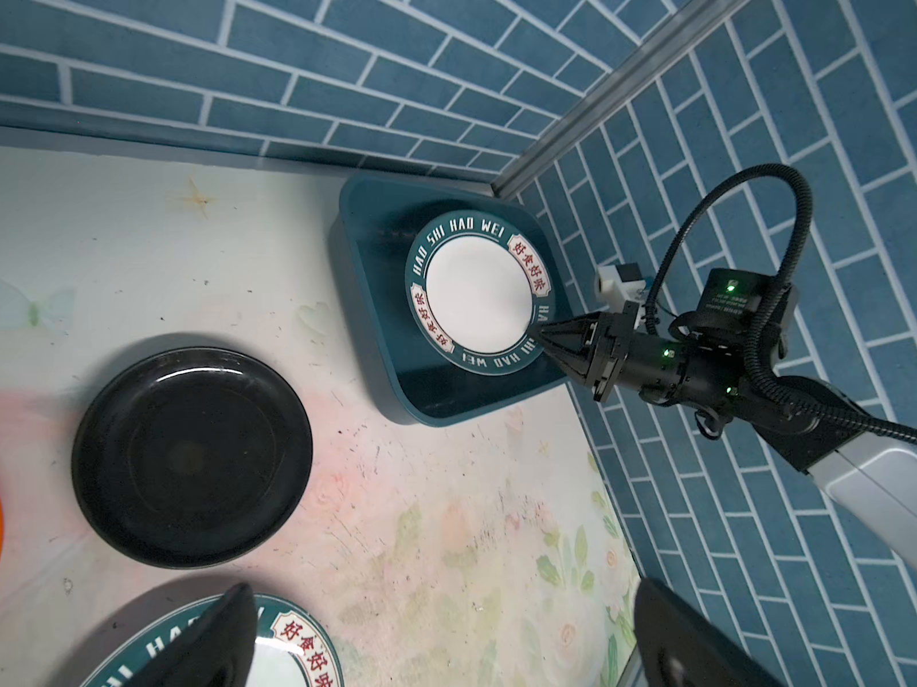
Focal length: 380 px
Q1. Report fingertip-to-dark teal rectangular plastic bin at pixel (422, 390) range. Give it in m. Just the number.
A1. 0.348

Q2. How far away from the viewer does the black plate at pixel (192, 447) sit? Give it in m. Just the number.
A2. 0.288

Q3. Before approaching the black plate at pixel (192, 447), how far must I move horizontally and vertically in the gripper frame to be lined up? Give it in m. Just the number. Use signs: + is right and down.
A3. -0.189, 0.091

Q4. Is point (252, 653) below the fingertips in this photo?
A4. yes

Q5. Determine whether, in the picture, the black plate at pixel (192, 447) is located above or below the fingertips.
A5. above

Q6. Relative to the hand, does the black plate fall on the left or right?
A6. left

